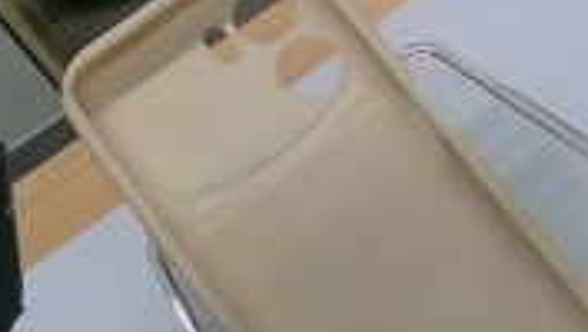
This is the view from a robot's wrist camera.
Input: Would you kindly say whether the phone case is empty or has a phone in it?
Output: The phone case is empty.
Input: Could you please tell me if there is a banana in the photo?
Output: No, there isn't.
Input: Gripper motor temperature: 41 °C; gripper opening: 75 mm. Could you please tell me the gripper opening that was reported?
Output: The reported gripper opening is 75 mm.
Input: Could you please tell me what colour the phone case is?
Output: The phone case is cream or beige.
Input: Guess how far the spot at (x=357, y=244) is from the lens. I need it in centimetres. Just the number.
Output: 19.5
